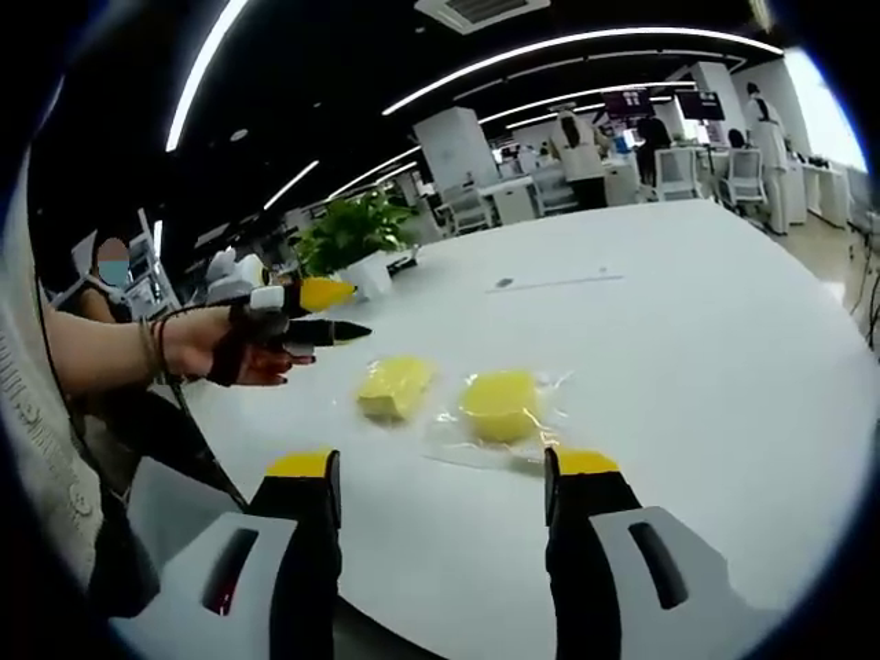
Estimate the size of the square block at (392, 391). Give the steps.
True size ~ 10.4 cm
Endpoints: (376, 423), (410, 356)
Apparent size = sqrt((410 - 376)**2 + (423 - 356)**2) = 75 px
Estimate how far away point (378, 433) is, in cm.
34.9
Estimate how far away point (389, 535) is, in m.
0.213
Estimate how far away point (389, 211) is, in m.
0.811
